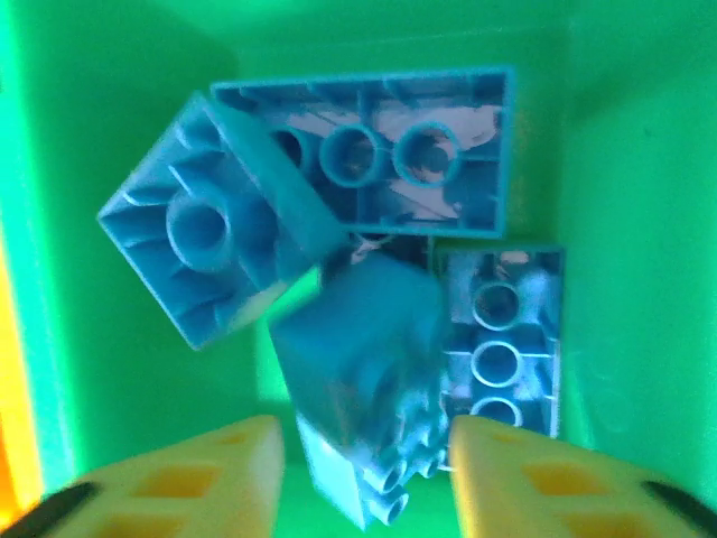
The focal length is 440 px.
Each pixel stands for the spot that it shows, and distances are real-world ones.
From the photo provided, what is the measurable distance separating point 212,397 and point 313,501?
4.8 centimetres

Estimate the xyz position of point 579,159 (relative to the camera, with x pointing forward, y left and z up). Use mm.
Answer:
(117, -59, 31)

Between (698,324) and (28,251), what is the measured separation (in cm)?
12.1

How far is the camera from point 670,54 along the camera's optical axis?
7.5cm

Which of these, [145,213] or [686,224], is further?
[145,213]

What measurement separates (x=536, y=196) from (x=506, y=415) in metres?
0.063

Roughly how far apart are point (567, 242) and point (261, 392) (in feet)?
0.369

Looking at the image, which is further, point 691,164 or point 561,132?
point 561,132

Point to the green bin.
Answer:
(112, 67)

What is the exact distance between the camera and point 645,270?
8.3 cm

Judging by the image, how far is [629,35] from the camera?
0.295 feet

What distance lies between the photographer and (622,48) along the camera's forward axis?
0.093 meters

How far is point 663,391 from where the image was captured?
77 mm

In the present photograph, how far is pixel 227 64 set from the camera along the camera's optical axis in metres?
0.133

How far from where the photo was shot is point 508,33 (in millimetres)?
120

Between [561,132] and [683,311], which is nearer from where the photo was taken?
[683,311]

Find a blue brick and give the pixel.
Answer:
(359, 370)

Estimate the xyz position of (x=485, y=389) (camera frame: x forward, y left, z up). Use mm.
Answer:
(123, -35, -33)

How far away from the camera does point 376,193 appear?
4.04 inches
